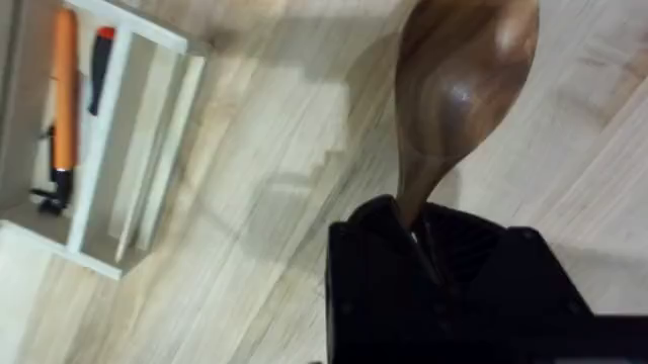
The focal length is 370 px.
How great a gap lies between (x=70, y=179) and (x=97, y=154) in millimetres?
60

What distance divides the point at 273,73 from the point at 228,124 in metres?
0.052

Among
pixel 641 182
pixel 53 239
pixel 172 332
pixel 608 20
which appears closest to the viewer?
pixel 608 20

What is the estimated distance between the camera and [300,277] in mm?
311

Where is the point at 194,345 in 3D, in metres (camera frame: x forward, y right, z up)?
(0.344, -0.117, -0.149)

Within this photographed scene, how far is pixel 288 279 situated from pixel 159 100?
175 mm

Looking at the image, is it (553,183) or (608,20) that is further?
(553,183)

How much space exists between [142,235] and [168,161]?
0.073 meters

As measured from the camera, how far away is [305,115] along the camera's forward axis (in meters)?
0.271

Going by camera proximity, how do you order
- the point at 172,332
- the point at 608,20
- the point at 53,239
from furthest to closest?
the point at 172,332 > the point at 53,239 > the point at 608,20

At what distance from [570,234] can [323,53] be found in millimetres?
226

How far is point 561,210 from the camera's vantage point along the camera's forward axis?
271 mm

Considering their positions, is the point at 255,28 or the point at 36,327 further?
the point at 36,327

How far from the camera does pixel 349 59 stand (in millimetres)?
256

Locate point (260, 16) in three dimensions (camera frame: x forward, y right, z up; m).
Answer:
(0.253, -0.041, 0.116)

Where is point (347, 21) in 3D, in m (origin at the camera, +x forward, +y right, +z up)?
(0.249, 0.018, 0.111)

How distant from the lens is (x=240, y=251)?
0.311m

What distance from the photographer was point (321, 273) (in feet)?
1.011

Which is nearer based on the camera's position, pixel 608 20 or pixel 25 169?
pixel 608 20

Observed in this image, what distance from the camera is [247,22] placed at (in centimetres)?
25.5

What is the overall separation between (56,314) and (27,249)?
0.069 m

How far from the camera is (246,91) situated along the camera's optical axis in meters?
0.270

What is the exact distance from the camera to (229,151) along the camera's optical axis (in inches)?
11.24
